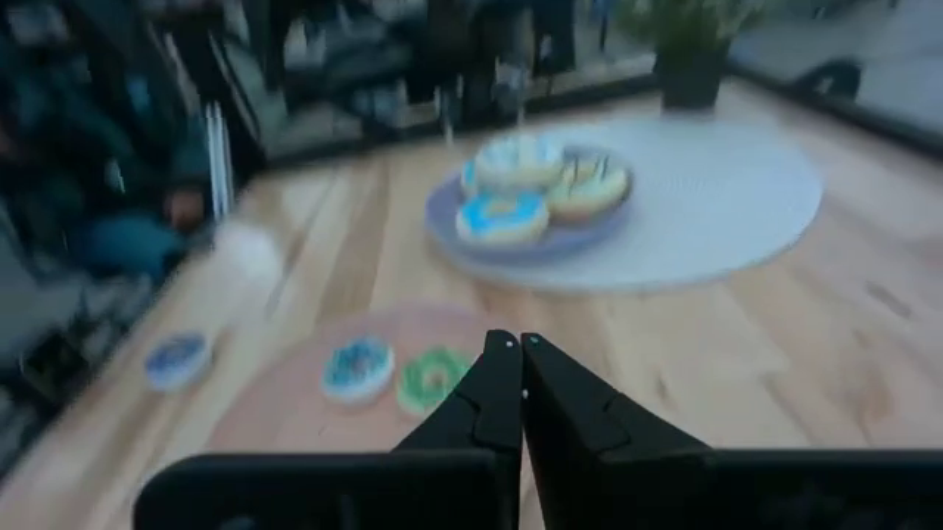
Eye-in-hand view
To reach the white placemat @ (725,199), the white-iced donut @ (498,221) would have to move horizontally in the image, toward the right.
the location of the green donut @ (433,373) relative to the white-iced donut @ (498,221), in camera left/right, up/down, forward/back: 0.045 m to the left, 0.102 m down and 0.110 m back
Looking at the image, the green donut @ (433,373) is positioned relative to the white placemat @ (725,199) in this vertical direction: down.
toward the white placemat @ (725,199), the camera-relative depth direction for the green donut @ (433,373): farther
